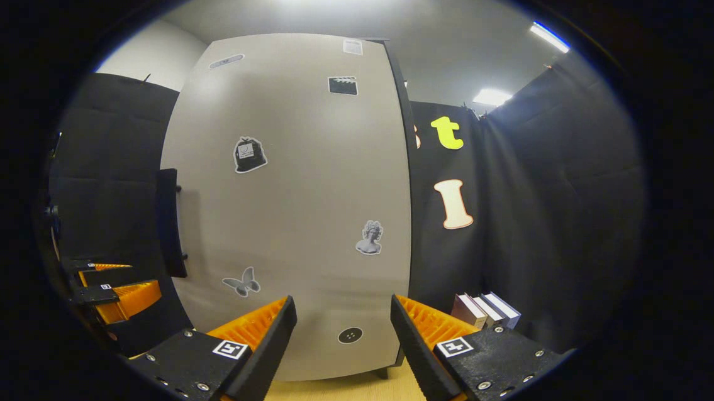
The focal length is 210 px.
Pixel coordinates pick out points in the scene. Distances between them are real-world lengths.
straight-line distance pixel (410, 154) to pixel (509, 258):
94.5 cm.
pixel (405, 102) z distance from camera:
26.2 cm.
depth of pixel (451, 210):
98.2 cm.
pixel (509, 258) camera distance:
75.9 cm.
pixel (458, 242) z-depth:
92.1 cm.
